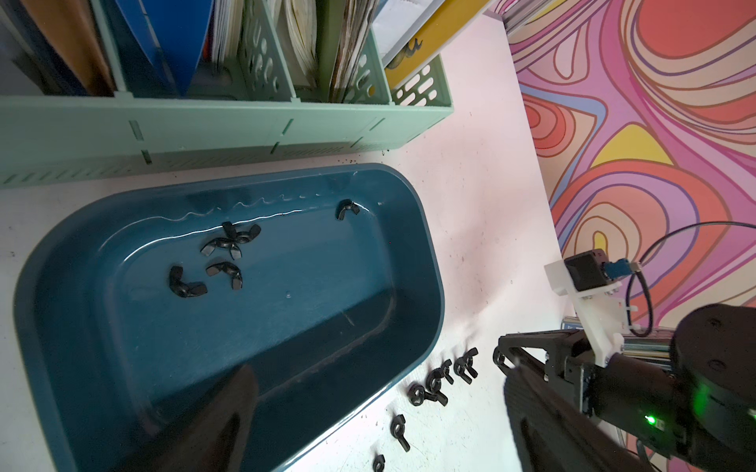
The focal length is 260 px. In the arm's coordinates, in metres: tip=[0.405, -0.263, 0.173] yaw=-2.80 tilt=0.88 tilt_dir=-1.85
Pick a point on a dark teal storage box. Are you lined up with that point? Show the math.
Dark teal storage box: at (430, 260)
Where the gripper would land if lowered vertically: (272, 331)
Offset right in the picture ~ 0.125 m
Offset up in the picture ~ 0.056 m
Picture right, in the arm's axes = (cos(yaw), sin(yaw)) = (cos(-2.80), sin(-2.80)) = (-0.942, -0.335)
Picture up, in the arm's axes = (-sin(yaw), cos(yaw)) = (0.335, -0.942)
Move = offset right * picture right + offset up * picture up = 0.125 * (-0.942, -0.335) + 0.056 * (0.335, -0.942) = (-0.099, -0.095) m
New position = tip + move = (0.405, -0.263) + (-0.099, -0.095) = (0.306, -0.358) m
Length of the move = sqrt((-0.099)**2 + (-0.095)**2) = 0.137 m
Lined up (within 0.02 m)? 0.137 >= 0.02, so no
